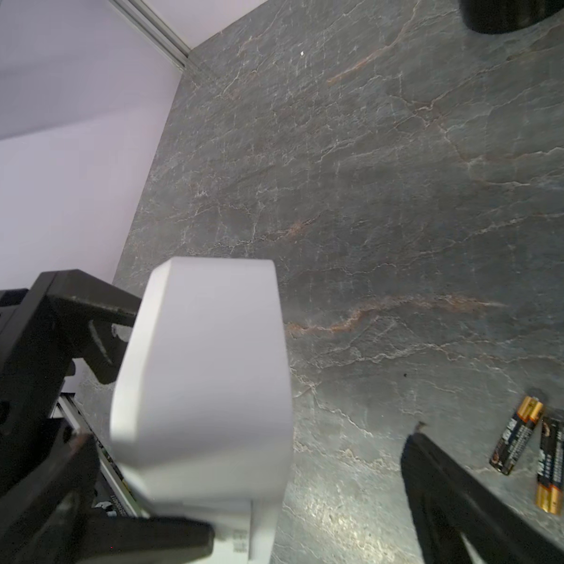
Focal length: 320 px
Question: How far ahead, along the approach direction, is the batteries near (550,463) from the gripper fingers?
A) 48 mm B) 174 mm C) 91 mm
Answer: A)

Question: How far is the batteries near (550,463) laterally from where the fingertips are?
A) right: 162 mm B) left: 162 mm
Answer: A)

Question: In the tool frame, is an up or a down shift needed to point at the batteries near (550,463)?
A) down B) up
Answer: A)

